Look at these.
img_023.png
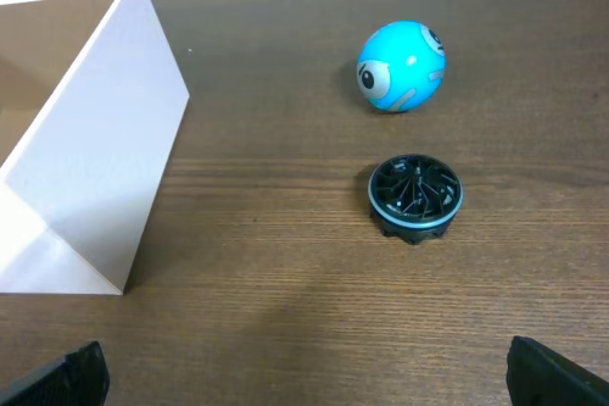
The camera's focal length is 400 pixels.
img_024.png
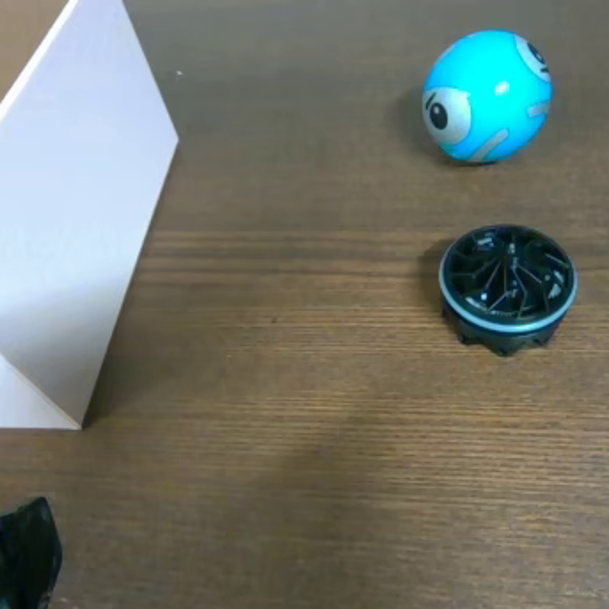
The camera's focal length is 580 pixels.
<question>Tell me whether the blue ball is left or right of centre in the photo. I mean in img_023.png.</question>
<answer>Right.</answer>
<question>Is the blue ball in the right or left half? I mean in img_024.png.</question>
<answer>Right.</answer>
